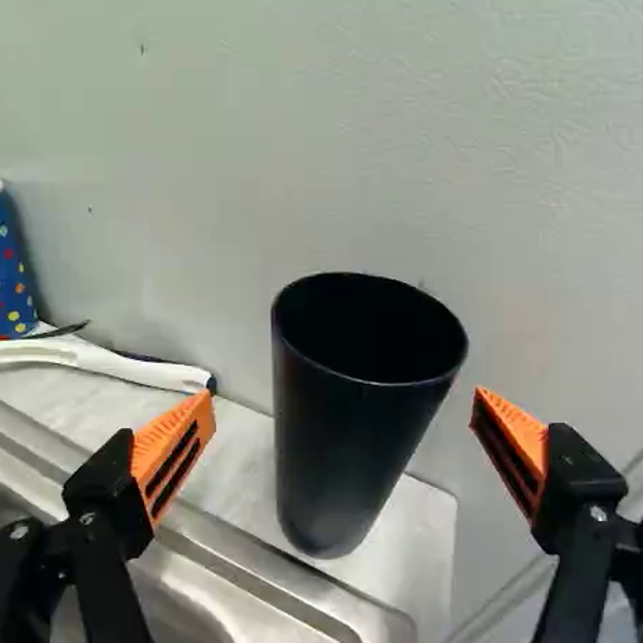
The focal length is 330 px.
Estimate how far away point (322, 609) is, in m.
0.19
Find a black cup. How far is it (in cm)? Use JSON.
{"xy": [369, 352], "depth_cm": 19.7}
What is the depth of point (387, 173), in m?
0.18
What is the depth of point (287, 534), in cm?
21.5
